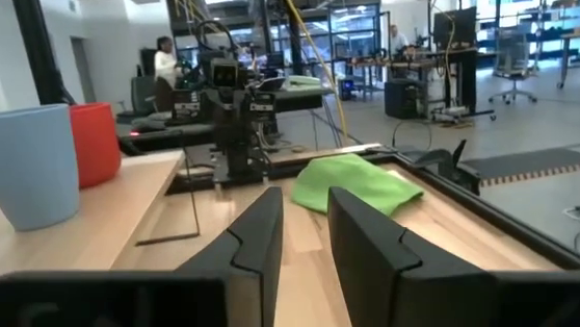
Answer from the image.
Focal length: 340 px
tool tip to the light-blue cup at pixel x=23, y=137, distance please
10.6 inches

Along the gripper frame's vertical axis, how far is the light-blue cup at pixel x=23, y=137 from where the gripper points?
down: 1.4 inches

